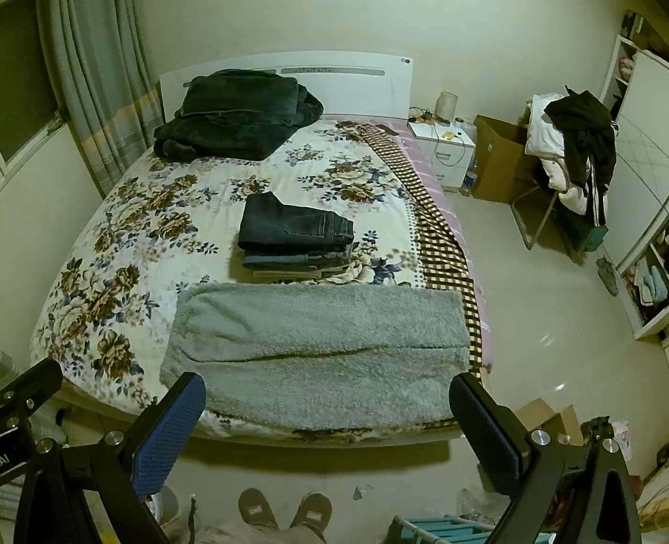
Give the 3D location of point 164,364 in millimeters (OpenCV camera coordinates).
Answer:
(-478, 252, 690)

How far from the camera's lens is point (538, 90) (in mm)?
1524

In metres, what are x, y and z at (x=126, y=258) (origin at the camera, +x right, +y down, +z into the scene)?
(-0.782, -0.066, 0.898)

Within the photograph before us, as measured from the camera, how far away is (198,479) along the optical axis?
81.6 centimetres

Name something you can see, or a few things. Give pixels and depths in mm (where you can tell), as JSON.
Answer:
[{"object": "teal rack", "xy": [438, 537]}, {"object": "nightstand", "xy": [443, 149], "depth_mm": 1708}]

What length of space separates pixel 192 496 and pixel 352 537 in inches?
24.76

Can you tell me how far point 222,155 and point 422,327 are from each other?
120.8cm

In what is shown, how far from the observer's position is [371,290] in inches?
33.34

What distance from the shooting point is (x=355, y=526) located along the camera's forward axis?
763 mm

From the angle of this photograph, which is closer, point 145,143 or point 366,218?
point 366,218

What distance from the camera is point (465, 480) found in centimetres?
87.1

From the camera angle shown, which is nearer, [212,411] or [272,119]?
[212,411]

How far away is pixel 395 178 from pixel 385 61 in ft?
3.247

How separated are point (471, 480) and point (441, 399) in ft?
2.067

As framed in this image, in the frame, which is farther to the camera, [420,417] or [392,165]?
[392,165]

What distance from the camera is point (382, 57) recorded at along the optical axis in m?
1.487

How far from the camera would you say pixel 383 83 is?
5.269 ft

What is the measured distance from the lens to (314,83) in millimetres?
1590
